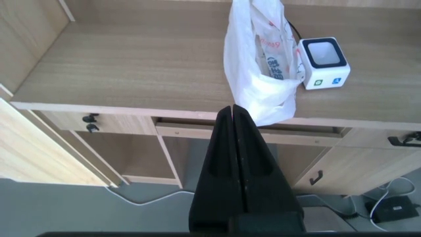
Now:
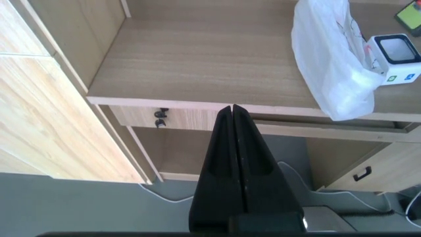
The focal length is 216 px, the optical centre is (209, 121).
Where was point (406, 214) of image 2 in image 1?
[371, 217]
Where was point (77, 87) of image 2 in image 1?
[0, 93]
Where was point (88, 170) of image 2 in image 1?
[46, 173]
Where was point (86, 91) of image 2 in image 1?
[11, 97]
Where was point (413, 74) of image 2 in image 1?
[339, 78]
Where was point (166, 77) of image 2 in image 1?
[94, 82]
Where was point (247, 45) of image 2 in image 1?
[184, 49]
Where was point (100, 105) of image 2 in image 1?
[33, 110]
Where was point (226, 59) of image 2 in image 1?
[159, 63]
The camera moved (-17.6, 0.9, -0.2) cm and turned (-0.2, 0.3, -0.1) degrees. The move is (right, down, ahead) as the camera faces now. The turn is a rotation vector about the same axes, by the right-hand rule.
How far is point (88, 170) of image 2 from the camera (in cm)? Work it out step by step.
Match in image 1: (46, 173)
Lens distortion: small
Corrected for the turn = (46, 173) rotated by (0.2, -0.3, 0.1) degrees = (44, 172)
Parallax in x = 44 - 88 = -44 px
Pixels from centre = 44 - 209 = -165 px
Depth = (focal length * move right - pixels from centre * move ahead) / parallax = (216 * (-17.6) - (-165) * (-0.2)) / (-44) = (-3801.6 - 33) / (-44) = -3834.6 / (-44) = 87.1 cm
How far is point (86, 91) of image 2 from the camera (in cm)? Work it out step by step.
Match in image 1: (11, 97)
Lens distortion: small
Corrected for the turn = (11, 97) rotated by (0.2, -0.3, 0.1) degrees = (9, 96)
Parallax in x = 9 - 86 = -77 px
Pixels from centre = 9 - 209 = -200 px
Depth = (focal length * move right - pixels from centre * move ahead) / parallax = (216 * (-17.6) - (-200) * (-0.2)) / (-77) = (-3801.6 - 40) / (-77) = -3841.6 / (-77) = 49.9 cm
